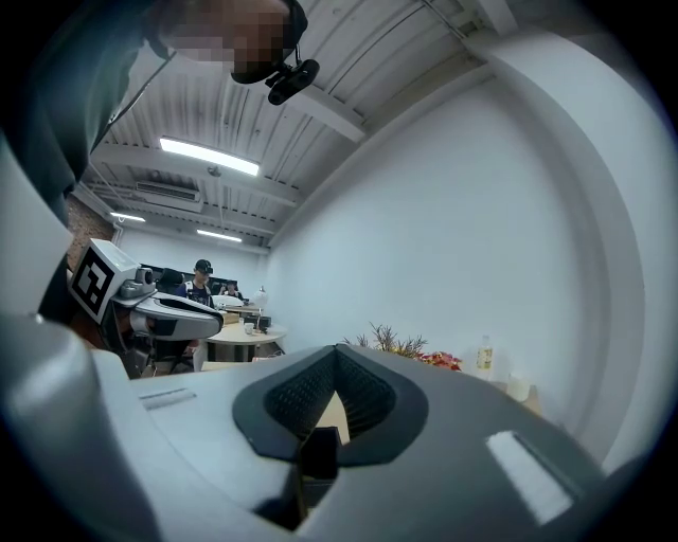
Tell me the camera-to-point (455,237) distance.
75cm.
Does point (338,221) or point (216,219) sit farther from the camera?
Point (216,219).
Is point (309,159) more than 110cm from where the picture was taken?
Yes.
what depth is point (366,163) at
157cm.
